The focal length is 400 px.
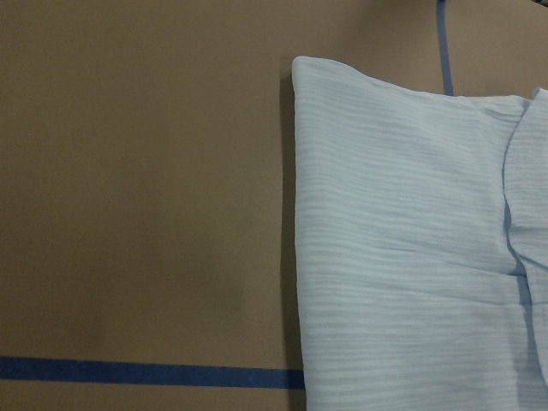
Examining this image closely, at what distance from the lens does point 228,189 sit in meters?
0.25

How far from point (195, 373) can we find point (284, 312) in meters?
0.06

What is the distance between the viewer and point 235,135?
261 millimetres

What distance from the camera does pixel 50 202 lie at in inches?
8.31

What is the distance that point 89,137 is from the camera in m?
0.23

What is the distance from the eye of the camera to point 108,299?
20.5 centimetres

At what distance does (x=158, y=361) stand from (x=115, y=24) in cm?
21.0

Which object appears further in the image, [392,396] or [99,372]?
[392,396]

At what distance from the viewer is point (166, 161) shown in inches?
9.44

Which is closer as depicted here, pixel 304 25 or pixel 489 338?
pixel 489 338

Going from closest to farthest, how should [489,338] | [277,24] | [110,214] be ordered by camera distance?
[110,214]
[489,338]
[277,24]

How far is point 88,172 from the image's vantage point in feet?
0.73

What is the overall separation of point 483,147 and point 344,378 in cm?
22.9

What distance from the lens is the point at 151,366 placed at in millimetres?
202

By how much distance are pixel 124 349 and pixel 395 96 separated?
25.7cm

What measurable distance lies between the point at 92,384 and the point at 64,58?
0.607ft

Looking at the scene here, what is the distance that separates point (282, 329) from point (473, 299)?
0.473 feet

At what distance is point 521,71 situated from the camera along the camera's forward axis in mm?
393

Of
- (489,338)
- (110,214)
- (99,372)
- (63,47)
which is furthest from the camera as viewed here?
(489,338)

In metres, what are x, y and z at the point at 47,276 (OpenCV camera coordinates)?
(-0.114, 0.035, 0.200)

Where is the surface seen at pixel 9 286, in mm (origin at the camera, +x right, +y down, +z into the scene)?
(-129, 38, 193)

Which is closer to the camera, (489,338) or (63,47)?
(63,47)

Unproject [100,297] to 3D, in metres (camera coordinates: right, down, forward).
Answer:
(-0.089, 0.046, 0.205)
